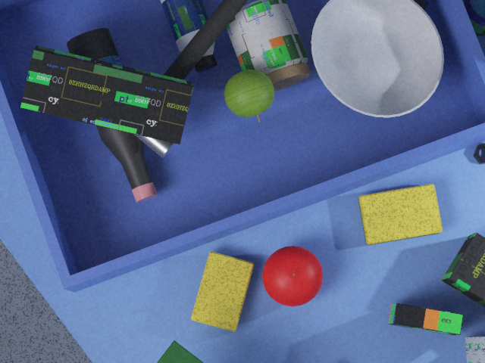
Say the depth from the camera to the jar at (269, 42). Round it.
190 centimetres.
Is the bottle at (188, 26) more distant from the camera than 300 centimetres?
No.
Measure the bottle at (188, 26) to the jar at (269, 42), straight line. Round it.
12 centimetres.
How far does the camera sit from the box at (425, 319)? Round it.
188 centimetres.
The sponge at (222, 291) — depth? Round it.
193 centimetres.
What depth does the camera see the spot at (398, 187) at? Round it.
197 centimetres.
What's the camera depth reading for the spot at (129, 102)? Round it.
182 centimetres.
